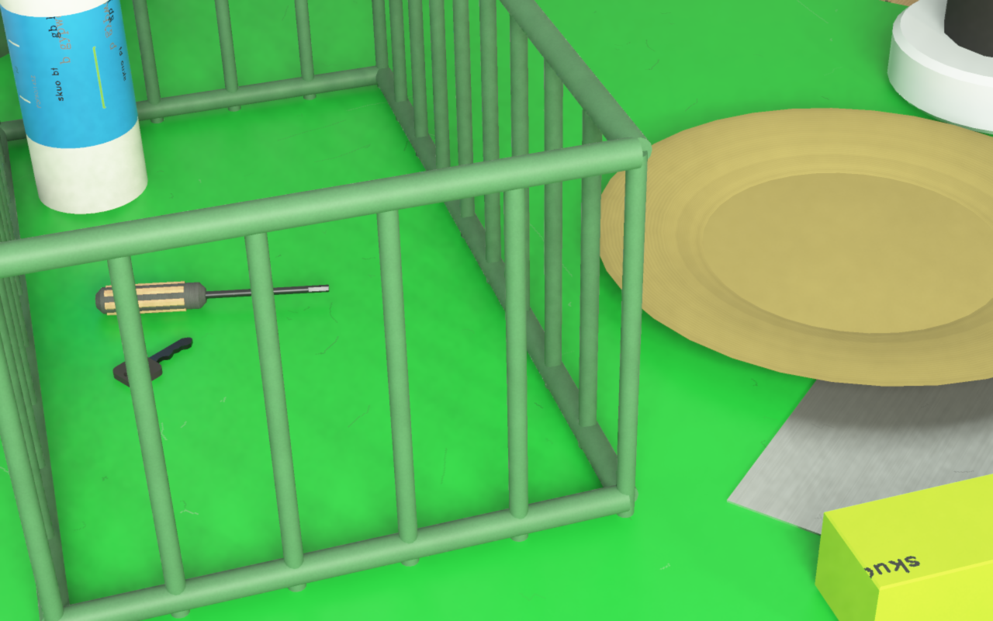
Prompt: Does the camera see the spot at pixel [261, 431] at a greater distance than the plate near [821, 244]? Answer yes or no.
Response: no

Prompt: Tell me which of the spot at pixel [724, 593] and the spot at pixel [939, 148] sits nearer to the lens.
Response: spot at pixel [724, 593]

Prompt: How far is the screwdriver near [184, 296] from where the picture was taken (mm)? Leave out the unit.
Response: 805

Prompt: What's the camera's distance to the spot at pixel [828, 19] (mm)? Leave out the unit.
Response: 1081

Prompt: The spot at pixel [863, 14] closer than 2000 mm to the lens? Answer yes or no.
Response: yes

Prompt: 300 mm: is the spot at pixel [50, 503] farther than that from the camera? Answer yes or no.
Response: yes

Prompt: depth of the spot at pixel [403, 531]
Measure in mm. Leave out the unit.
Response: 650

